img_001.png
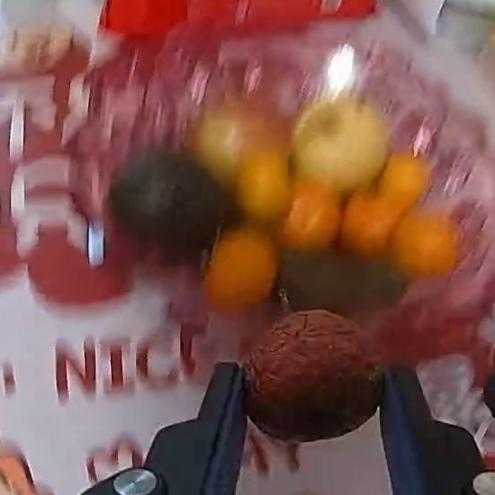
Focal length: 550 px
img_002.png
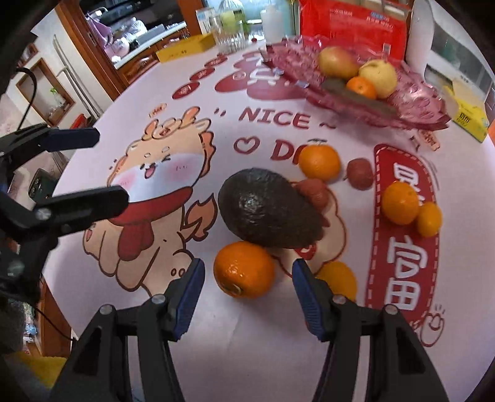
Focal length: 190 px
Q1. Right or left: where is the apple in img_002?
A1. right

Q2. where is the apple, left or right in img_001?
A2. right

